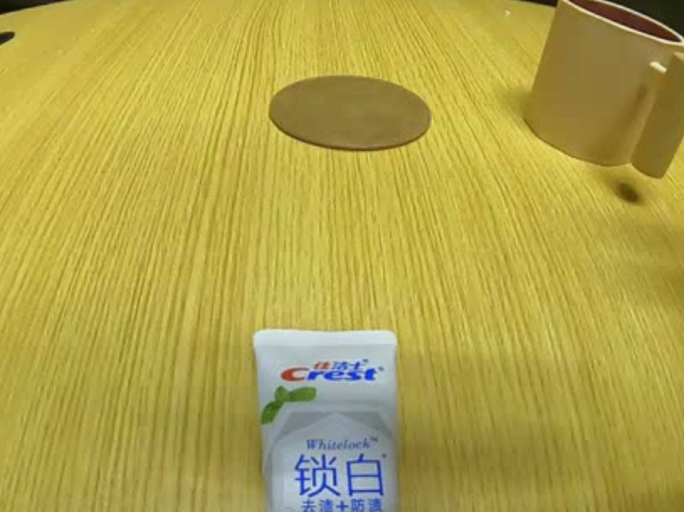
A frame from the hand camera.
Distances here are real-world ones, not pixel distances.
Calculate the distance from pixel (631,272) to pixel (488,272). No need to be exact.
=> Roughly 6 centimeters
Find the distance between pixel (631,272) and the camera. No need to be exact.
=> Roughly 19 centimeters
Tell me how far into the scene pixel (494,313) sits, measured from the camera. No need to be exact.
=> Roughly 17 centimeters
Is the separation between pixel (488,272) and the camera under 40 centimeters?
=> Yes
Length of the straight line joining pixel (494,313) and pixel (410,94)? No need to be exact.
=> Roughly 16 centimeters
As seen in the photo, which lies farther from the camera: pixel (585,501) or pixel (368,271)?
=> Pixel (368,271)
